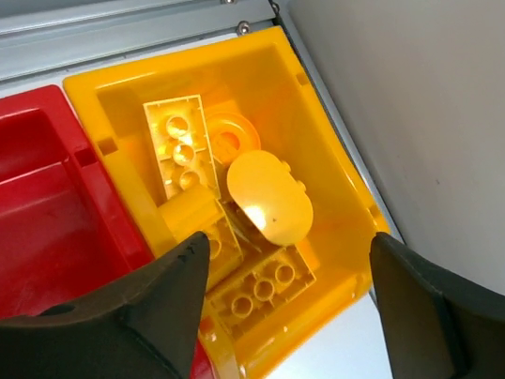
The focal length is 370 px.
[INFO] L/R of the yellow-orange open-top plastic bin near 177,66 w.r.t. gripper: left
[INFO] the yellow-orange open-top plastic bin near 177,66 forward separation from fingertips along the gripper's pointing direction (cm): 9
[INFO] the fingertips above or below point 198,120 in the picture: below
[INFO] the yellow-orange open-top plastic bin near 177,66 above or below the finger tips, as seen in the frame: above
